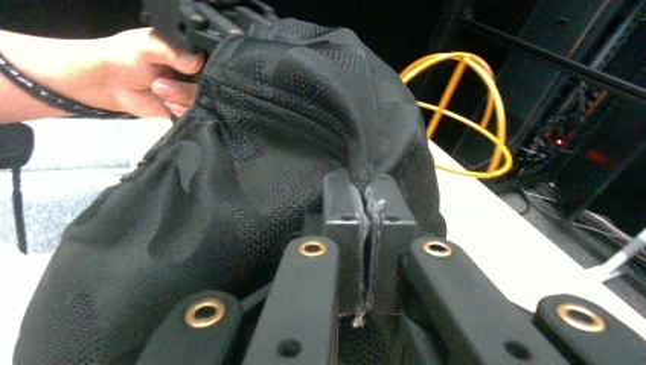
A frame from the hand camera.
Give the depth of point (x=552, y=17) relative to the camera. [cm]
129.6cm
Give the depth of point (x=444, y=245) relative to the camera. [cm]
7.4cm
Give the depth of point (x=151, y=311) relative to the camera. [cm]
8.7cm
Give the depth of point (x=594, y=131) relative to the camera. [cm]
173.2cm
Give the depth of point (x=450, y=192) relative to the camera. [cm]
60.8cm
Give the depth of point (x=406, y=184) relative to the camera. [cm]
13.1cm
